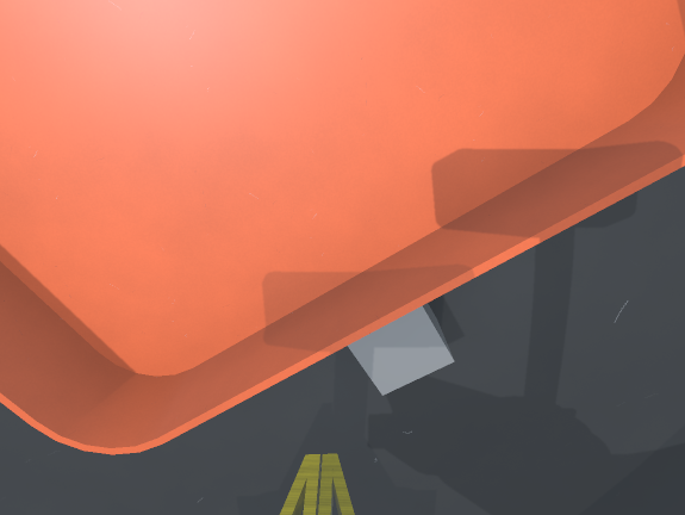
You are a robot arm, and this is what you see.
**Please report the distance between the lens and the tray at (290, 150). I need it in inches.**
6.3 inches

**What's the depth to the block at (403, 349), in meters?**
0.161 meters

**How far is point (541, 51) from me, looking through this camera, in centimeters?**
14.9 centimeters

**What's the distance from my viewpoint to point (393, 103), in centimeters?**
15.5 centimeters

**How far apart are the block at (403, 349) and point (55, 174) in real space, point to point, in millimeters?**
150 millimeters

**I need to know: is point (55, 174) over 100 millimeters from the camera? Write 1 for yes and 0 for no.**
1

